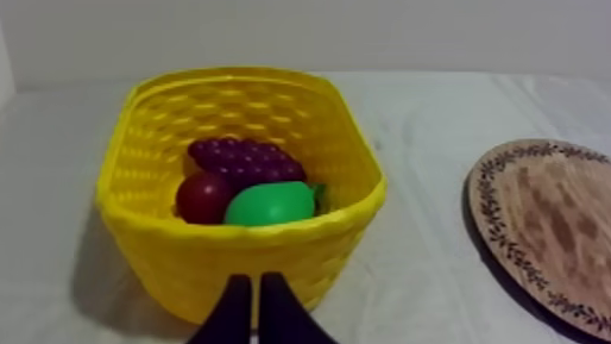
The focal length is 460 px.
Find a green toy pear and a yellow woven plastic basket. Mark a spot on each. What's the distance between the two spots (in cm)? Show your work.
Green toy pear: at (269, 204), depth ≈ 34.6 cm
Yellow woven plastic basket: at (238, 257), depth ≈ 26.7 cm
Offset across the image ≈ 3.5 cm
Depth offset = 34.6 − 26.7 = 7.9 cm
Total distance = √(offset across the image² + depth offset²) = √(3.5² + 7.9²) = 8.6 cm
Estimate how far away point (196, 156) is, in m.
0.44
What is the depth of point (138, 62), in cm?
69.3
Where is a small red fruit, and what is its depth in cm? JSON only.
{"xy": [201, 195], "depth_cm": 38.1}
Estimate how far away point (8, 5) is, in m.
0.62
